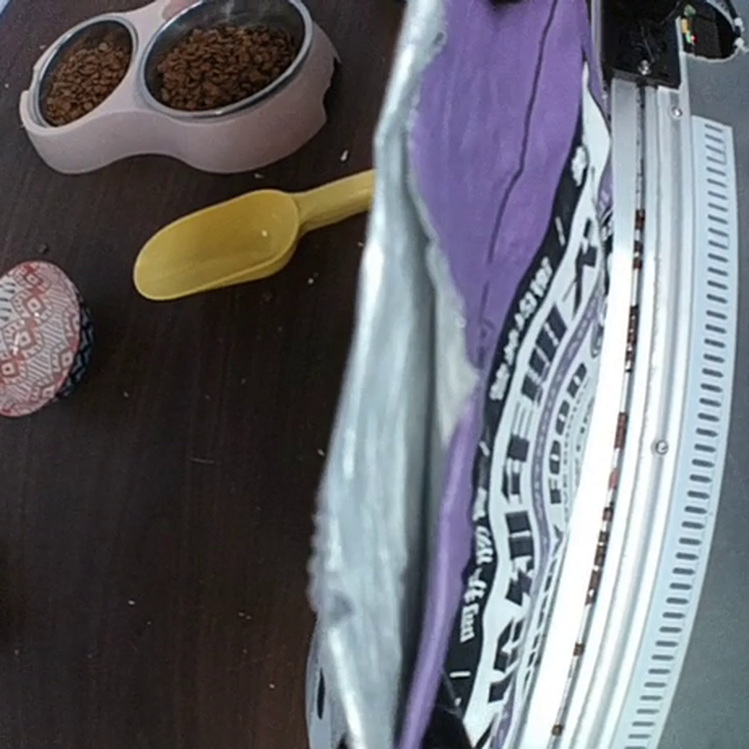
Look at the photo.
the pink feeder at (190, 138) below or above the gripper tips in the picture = above
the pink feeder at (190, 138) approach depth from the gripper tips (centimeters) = 34.4
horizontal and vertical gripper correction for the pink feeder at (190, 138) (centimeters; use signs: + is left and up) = (16.2, 12.3)
